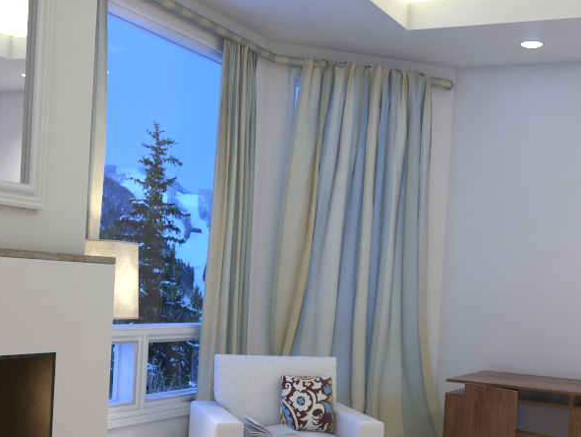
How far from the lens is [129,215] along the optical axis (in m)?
4.35

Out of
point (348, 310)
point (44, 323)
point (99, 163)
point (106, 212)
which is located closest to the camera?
point (44, 323)

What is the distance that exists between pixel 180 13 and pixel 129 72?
397 mm

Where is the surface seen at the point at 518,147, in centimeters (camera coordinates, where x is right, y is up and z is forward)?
(141, 44, 537)

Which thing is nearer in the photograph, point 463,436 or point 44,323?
point 44,323

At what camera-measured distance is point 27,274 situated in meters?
3.02

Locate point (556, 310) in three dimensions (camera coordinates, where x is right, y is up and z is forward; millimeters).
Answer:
(1613, -551, 5151)

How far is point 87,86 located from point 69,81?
0.31ft

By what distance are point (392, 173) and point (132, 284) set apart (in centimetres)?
217

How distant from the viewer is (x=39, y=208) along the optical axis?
10.4 feet

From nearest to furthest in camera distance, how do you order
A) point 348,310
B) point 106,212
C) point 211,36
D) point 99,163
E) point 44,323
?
point 44,323 < point 99,163 < point 106,212 < point 211,36 < point 348,310

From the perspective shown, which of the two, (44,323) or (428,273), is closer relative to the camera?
(44,323)

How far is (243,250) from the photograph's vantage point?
16.2 feet

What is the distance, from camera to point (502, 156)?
541 cm

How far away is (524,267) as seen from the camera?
5276mm

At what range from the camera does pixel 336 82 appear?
5.33m

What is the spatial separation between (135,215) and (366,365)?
1765 mm

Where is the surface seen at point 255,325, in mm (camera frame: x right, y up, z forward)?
(-212, -640, 5215)

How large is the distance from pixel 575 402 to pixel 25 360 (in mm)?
2772

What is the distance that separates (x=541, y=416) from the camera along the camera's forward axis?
5128 millimetres

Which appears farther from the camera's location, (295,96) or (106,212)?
(295,96)

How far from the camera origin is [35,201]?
3.16 meters

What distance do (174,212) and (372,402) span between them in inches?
65.9
